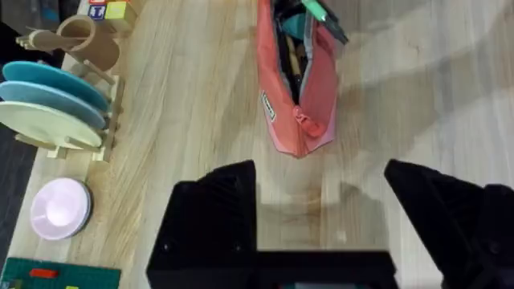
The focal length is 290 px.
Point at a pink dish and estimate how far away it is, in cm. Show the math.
Pixel: (61, 203)
Endpoints: (60, 178), (60, 238)
Size in the image = 238 - 178 = 60 px
Real size ≈ 7.8 cm
Distance from the camera = focal length × real size / size in the image = 290 × 7.8 / 60 = 37.7 cm
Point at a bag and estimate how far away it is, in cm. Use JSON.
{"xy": [299, 103], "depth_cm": 30.2}
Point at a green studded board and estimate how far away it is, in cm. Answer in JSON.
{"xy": [83, 277], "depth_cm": 36.7}
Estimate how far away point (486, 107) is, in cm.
36.5
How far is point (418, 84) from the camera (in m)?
0.383
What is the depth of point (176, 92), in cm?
42.3
